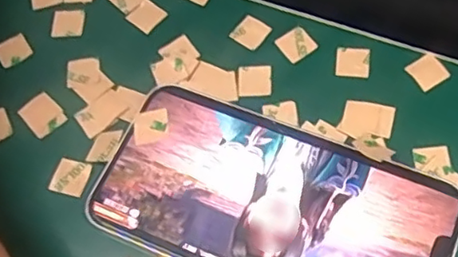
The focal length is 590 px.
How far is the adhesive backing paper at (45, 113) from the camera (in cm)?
27.2
